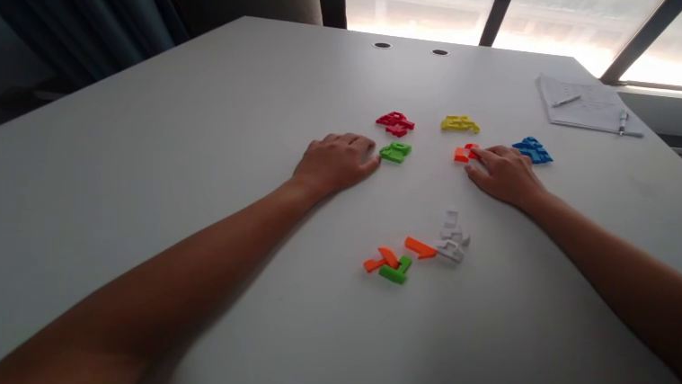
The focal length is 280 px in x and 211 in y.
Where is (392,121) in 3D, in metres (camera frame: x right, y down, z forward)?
(0.098, -0.185, 0.533)

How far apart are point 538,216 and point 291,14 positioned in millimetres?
1685

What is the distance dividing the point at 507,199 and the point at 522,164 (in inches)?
2.94

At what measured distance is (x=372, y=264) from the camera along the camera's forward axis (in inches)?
13.72

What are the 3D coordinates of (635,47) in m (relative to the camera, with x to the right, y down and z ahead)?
(1.582, -1.029, 1.059)

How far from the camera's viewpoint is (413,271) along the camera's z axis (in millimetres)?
350

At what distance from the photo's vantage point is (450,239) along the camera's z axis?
355 mm

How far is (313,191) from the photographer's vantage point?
0.391 meters

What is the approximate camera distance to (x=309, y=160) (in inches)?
17.13

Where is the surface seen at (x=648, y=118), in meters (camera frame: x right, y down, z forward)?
(1.975, -0.604, 1.334)

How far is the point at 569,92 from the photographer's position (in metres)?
0.600

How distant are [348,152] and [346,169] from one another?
0.037 metres

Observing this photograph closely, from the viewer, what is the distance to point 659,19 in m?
0.932

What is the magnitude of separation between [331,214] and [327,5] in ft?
5.135

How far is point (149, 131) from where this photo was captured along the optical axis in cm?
111.7

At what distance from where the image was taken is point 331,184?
0.411 metres
